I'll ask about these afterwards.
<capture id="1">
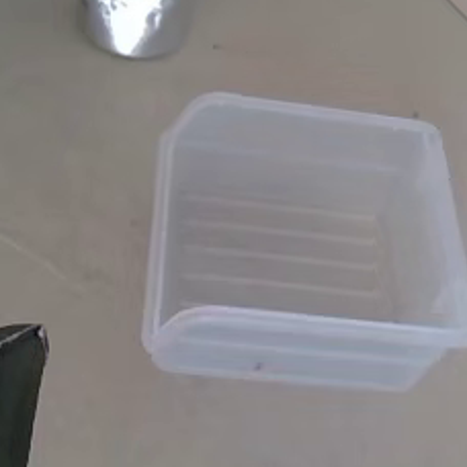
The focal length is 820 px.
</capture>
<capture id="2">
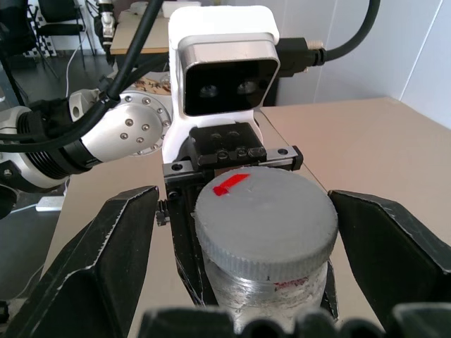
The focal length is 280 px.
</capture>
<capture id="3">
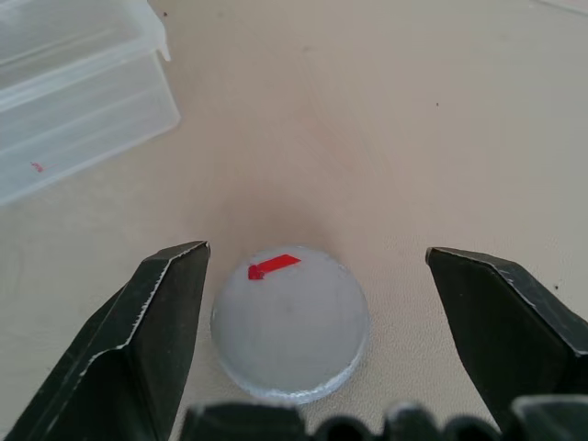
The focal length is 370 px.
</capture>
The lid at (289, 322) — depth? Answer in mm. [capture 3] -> Around 101 mm.
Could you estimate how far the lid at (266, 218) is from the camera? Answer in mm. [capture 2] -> 89 mm or so.
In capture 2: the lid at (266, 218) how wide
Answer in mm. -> Around 44 mm across.
